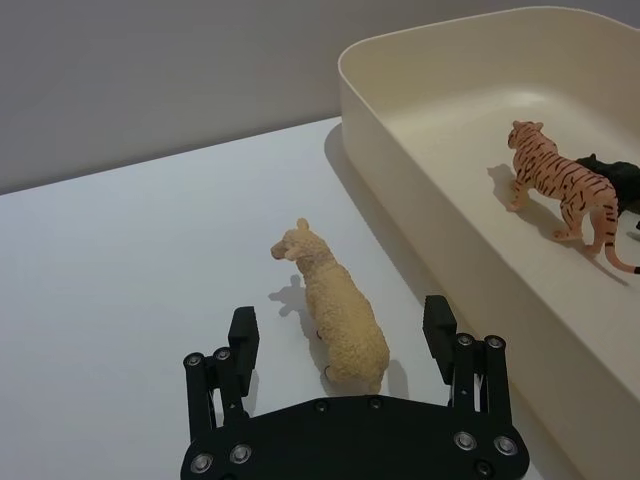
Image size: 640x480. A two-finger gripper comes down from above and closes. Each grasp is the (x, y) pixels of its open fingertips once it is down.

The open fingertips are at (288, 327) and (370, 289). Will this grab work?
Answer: Yes

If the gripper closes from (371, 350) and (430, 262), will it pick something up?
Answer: No

